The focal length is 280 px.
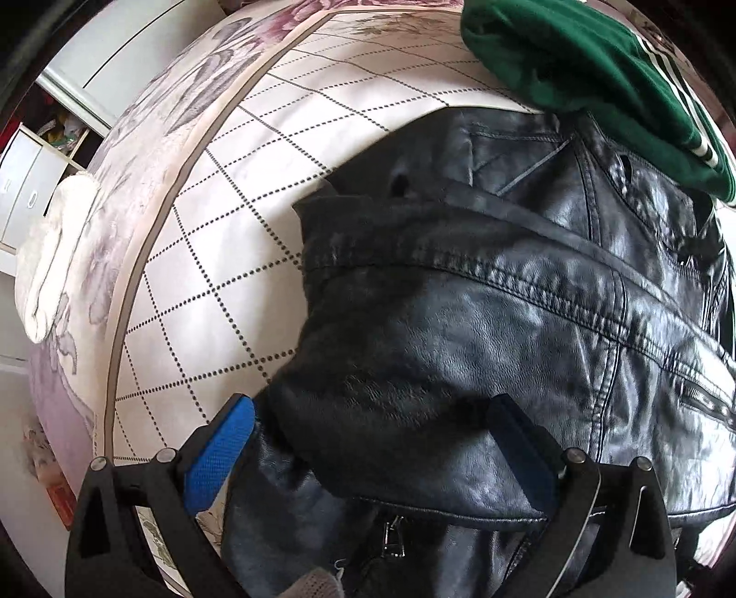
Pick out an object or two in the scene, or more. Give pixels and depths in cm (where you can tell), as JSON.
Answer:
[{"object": "white bed cover", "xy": [239, 238]}, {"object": "black leather jacket", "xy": [482, 322], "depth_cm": 10.7}, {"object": "white towel", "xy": [50, 257]}]

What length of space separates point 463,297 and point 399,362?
3.5 cm

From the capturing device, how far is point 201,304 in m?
0.188

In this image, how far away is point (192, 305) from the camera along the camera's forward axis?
0.189m

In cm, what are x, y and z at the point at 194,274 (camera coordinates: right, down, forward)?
(-14.1, -3.3, 19.5)

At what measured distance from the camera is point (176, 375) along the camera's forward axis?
18.0 cm

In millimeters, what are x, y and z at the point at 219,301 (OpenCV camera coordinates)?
(-109, -10, 186)

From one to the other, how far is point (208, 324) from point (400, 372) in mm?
152

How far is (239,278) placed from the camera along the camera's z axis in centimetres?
18.9

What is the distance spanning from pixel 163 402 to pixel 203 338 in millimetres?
72

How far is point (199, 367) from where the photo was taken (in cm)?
17.8

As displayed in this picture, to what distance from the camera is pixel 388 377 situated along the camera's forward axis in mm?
106

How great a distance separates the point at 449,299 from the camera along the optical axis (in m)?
0.107

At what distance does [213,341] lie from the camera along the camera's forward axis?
180 millimetres
